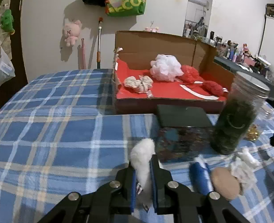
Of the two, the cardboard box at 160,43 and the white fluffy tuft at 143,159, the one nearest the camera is the white fluffy tuft.
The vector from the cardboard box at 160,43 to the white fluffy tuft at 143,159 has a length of 41.5 cm.
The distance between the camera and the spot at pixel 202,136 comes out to 14.4 cm.
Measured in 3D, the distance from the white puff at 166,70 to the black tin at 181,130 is 26.0 cm.
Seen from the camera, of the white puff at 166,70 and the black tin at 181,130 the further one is the white puff.
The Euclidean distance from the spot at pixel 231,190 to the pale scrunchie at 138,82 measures 25.9 cm.
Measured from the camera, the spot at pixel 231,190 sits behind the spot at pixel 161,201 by 5.3 cm.
